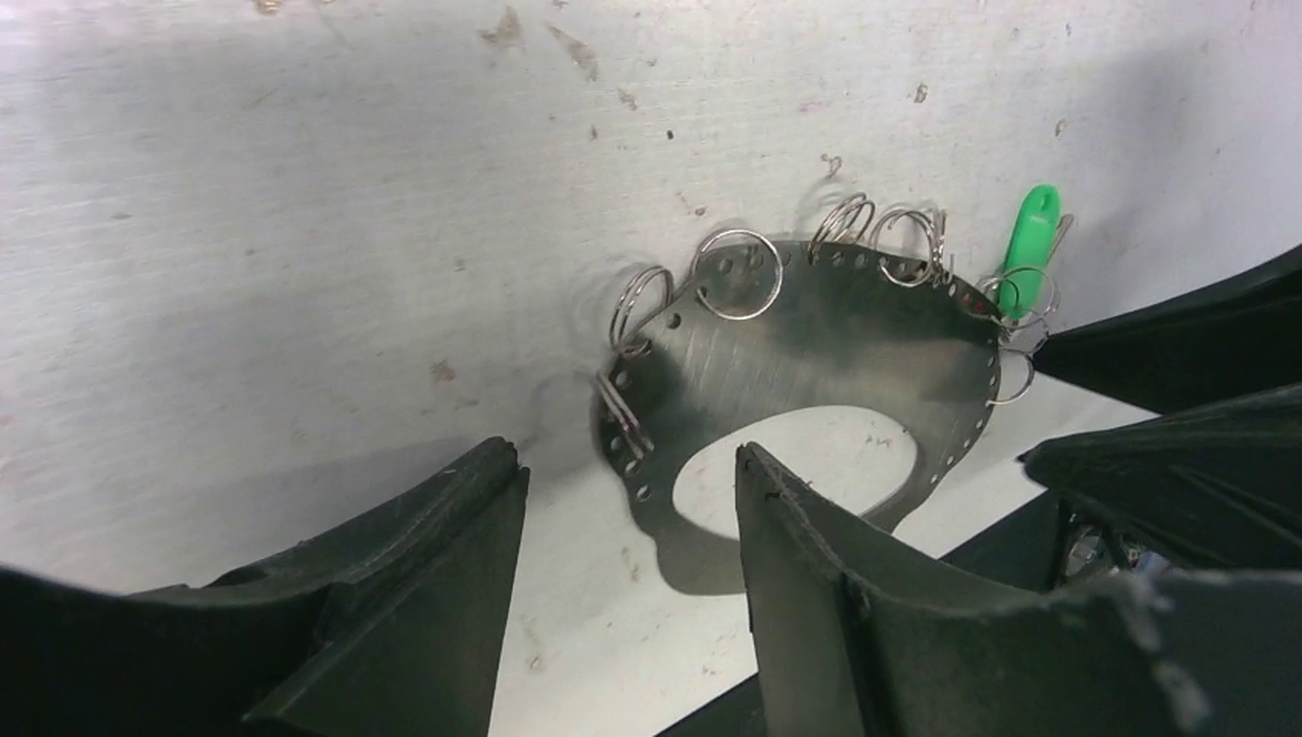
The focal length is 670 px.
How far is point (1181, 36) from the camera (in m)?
0.251
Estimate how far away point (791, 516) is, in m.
0.096
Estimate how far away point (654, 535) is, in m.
0.192
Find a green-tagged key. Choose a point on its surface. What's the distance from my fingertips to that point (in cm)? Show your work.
Where the fingertips would meet: pixel (624, 452), depth ≈ 14.9 cm
Green-tagged key: pixel (1041, 206), depth ≈ 23.9 cm
Ahead = object depth − fingertip depth = 23.9 − 14.9 = 9.0 cm
Right of the fingertips ≈ 14.8 cm
Down from the fingertips ≈ -7.9 cm
Distance = √(ahead² + right² + down²) = √(9.0² + 14.8² + (-7.9)²) = 19.0 cm
